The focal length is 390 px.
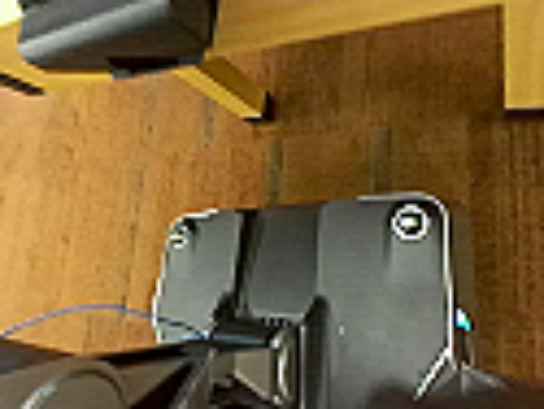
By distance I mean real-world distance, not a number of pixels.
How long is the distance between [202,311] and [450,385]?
49.4 cm

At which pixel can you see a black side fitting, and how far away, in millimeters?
[115,32], 339 millimeters

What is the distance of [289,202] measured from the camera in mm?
1113

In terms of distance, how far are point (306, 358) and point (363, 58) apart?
31.69 inches

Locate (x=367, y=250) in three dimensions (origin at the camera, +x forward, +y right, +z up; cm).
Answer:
(67.0, 16.4, -7.8)

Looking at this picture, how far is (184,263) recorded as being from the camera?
35.73 inches

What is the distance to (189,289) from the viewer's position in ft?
2.868

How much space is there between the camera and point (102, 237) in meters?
1.611

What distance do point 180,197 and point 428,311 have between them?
3.230 feet

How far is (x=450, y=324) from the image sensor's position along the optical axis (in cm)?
56.8

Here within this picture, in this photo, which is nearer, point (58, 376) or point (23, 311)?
point (58, 376)

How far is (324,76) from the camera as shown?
113.3 centimetres

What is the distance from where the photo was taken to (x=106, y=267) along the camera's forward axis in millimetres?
1556

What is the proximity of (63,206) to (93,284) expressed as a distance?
1.566ft

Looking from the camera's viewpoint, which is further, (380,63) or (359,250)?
(380,63)

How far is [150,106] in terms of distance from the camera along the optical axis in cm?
158.9

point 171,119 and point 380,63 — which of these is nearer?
point 380,63

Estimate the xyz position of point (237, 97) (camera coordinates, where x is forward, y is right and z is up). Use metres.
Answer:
(1.043, -0.092, 0.283)

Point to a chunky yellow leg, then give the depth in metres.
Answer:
[533, 54], 0.604 metres
